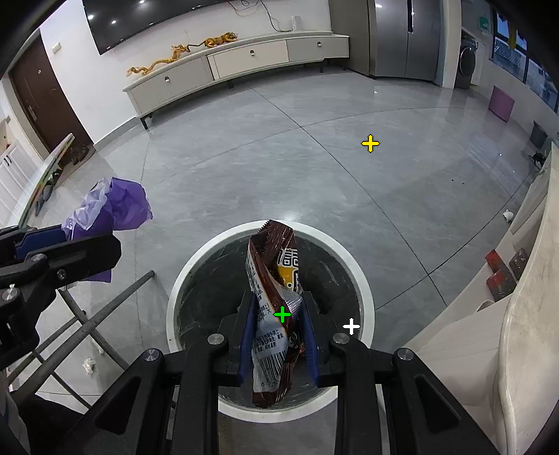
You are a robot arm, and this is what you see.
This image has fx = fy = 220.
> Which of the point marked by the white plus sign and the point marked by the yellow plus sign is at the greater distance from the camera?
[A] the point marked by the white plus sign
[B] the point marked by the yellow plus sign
[B] the point marked by the yellow plus sign
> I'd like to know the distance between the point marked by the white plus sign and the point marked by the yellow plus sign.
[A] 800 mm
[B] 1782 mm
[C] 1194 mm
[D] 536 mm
[A] 800 mm
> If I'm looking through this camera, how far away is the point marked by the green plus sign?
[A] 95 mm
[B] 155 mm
[A] 95 mm
